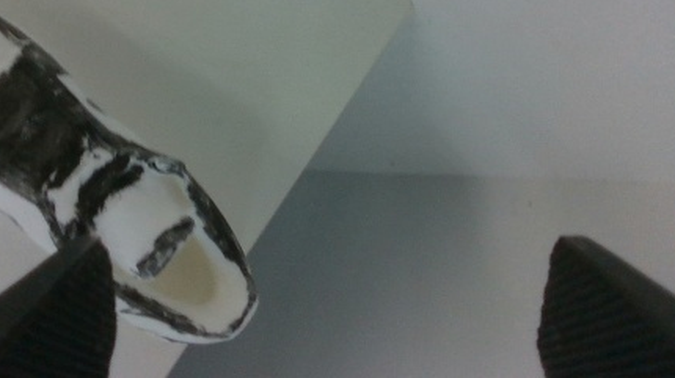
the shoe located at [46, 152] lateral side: left
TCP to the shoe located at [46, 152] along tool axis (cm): 10
